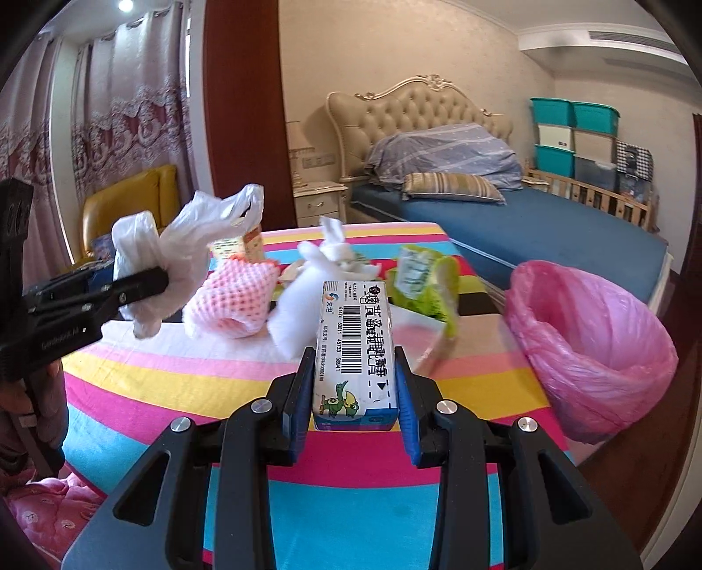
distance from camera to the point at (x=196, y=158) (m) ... 1.32
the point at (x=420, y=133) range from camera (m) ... 1.63
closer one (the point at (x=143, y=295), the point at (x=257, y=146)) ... point at (x=143, y=295)
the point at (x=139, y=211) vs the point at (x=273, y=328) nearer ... point at (x=273, y=328)
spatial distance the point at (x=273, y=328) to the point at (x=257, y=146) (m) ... 0.76
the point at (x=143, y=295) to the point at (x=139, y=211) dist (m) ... 1.67
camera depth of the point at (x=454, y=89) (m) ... 1.91
